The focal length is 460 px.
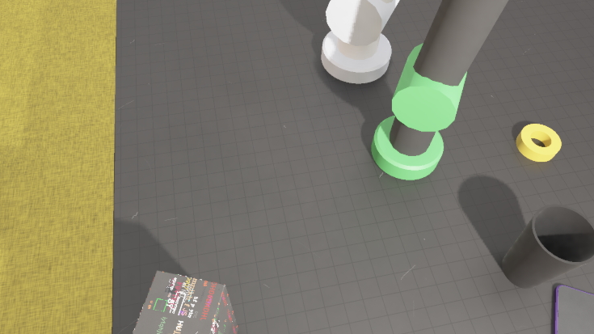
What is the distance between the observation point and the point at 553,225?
1.867ft

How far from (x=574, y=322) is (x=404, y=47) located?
52.1 cm

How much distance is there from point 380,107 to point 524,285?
0.343 meters

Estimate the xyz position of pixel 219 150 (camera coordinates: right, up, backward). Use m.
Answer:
(-0.121, 0.025, -0.709)

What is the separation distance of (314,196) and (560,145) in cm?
39.3

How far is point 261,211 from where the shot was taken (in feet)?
2.145

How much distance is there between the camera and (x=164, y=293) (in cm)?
42.0

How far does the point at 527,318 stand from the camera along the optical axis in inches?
22.96

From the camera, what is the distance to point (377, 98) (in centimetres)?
78.0

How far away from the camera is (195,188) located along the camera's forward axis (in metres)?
0.671

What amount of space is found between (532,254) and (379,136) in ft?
0.858

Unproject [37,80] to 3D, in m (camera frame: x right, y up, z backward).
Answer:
(-0.992, 0.331, -1.735)

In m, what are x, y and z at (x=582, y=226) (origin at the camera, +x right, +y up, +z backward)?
(0.335, -0.070, -0.541)

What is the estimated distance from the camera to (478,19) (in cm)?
46.2

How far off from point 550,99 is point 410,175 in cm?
32.0

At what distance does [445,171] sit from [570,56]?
382mm

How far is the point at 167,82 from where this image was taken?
30.90 inches

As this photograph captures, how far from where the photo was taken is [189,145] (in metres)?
0.713
